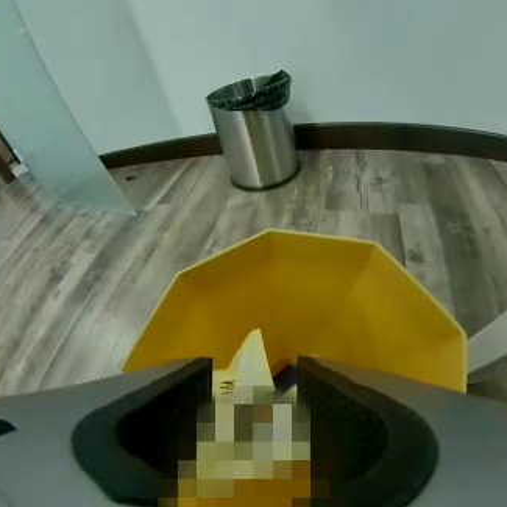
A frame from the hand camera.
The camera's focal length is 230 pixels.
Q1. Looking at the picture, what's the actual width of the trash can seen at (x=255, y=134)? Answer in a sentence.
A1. From the image, the width of the trash can seen at (x=255, y=134) is estimated at 21.1 centimeters.

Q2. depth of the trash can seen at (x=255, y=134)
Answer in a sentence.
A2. The distance between the camera and the trash can seen at (x=255, y=134) comes out to 59.8 centimeters.

